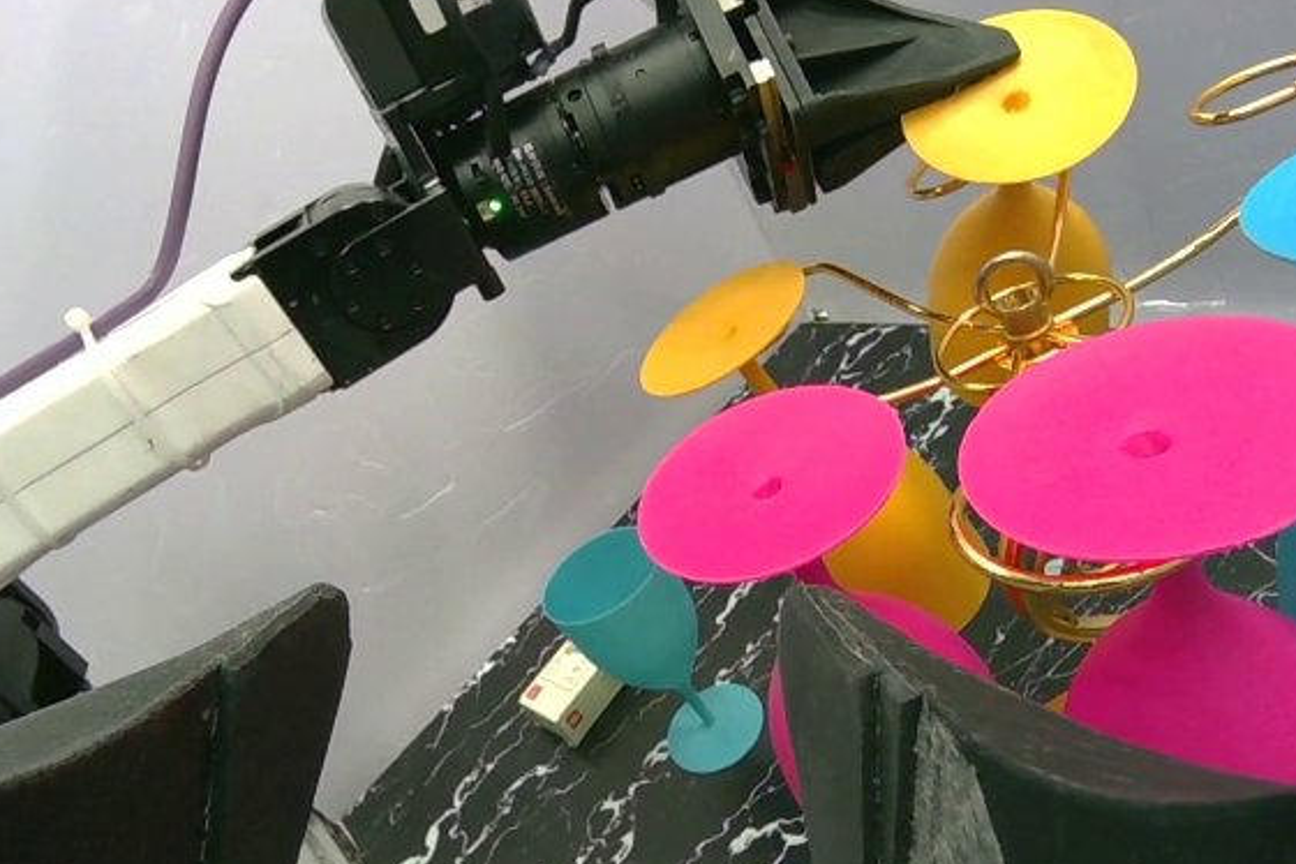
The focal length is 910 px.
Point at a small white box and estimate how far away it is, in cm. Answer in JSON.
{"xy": [571, 691], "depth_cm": 70.2}
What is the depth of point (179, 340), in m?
0.330
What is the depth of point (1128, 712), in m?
0.223
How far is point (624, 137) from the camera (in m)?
0.338
